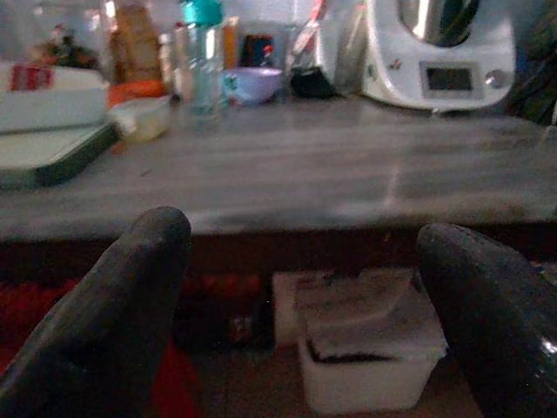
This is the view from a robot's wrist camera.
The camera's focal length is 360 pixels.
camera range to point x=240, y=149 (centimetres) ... 46.7
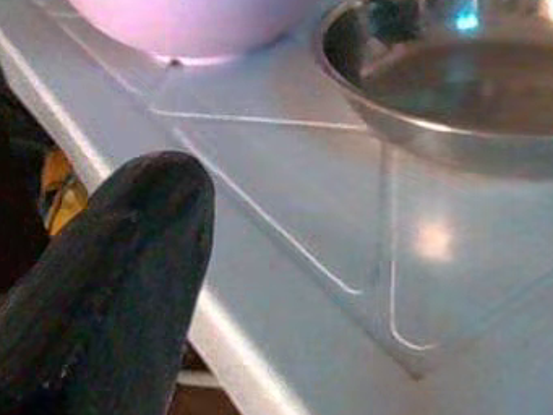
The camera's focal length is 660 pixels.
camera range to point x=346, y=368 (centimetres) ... 16.9
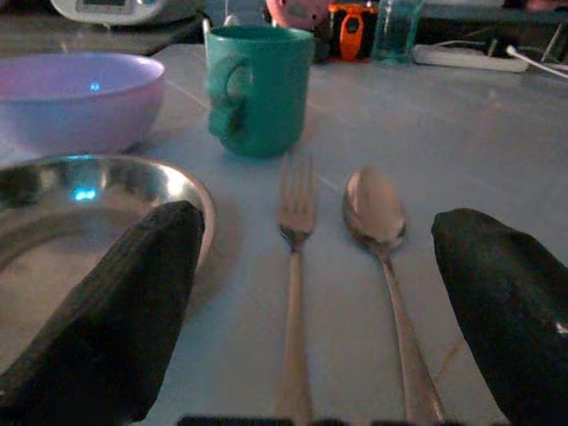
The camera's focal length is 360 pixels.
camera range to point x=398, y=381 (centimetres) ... 14.1
